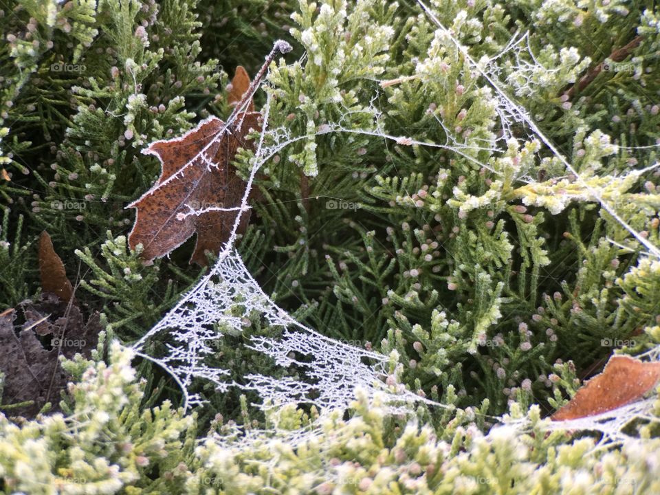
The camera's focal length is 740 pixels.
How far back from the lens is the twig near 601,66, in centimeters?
27.9 centimeters.

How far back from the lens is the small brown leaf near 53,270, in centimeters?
27.0 centimeters.

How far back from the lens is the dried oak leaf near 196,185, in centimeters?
26.6 centimeters.

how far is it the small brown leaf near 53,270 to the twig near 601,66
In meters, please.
0.218 meters.

